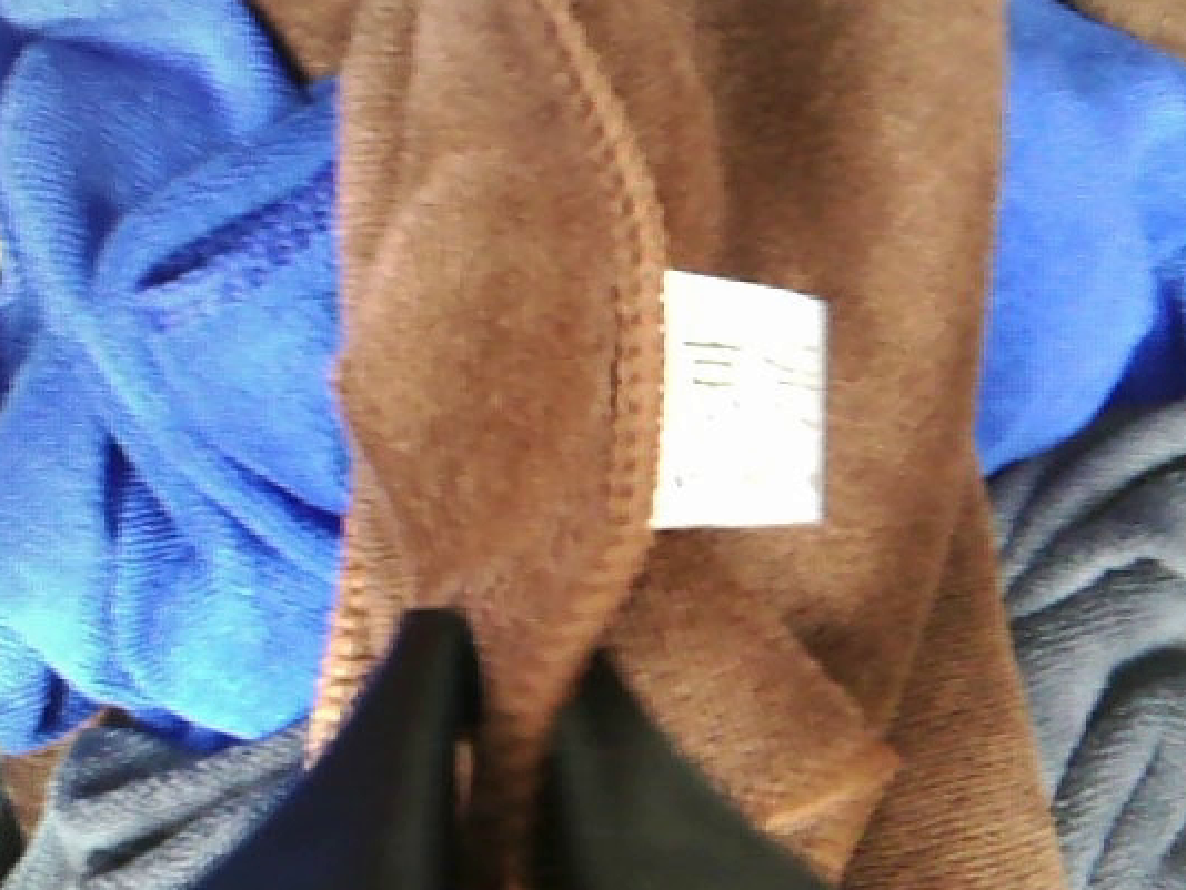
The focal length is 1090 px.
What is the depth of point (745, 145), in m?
0.133
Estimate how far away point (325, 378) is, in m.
0.145
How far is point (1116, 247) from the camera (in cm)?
16.4
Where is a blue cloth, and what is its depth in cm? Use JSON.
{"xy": [1096, 309], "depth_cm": 16.6}
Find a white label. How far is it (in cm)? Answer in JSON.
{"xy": [745, 347], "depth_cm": 11.3}
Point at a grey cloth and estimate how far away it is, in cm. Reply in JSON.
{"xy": [1100, 516], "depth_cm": 17.9}
